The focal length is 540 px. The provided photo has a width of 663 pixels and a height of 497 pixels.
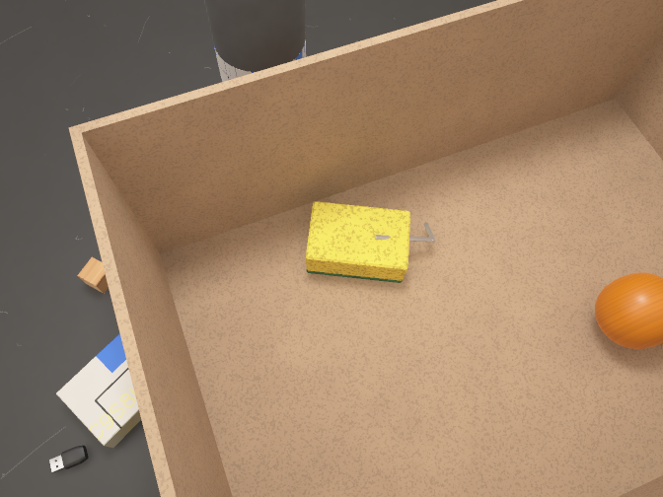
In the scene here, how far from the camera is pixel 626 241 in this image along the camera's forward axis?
603 mm

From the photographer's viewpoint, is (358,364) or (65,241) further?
(65,241)

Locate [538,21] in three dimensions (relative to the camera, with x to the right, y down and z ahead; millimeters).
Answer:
(182, -201, 481)

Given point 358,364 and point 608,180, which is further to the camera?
point 608,180

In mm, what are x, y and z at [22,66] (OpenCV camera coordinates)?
(-401, -236, 686)

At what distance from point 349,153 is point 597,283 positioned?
29.8 cm

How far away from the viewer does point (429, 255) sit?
588mm

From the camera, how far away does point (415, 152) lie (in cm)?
60.4

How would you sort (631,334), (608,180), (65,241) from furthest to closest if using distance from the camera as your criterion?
(608,180)
(65,241)
(631,334)

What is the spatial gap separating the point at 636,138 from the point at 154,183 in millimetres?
564

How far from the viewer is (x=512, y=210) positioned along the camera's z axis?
0.615 m

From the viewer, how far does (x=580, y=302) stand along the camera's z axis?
572 millimetres

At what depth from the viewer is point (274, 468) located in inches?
19.47

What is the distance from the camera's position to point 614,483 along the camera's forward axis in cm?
49.9

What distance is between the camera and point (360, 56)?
429 mm

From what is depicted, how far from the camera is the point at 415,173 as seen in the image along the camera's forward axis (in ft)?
2.073

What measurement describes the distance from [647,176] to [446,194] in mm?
239

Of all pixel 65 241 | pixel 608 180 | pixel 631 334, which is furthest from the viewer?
pixel 608 180

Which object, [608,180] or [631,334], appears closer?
[631,334]

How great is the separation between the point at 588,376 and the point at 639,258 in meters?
0.151

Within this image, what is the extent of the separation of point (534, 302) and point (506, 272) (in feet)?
0.135

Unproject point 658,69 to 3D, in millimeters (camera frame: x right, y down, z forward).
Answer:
(365, -200, 612)

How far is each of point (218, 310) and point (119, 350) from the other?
10.3 centimetres
